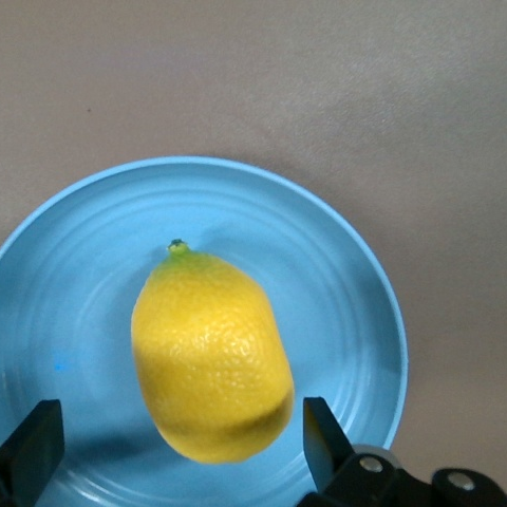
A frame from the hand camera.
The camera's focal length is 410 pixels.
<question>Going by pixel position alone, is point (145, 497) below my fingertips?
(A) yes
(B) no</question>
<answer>(A) yes</answer>
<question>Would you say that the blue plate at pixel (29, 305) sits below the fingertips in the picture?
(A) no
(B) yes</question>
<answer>(A) no</answer>
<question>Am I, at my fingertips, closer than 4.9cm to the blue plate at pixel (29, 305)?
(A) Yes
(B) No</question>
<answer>(B) No</answer>
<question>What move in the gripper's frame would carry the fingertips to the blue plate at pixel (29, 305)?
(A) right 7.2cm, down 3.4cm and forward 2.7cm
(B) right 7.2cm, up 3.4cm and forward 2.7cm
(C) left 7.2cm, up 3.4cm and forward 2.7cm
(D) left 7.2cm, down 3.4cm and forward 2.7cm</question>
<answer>(C) left 7.2cm, up 3.4cm and forward 2.7cm</answer>
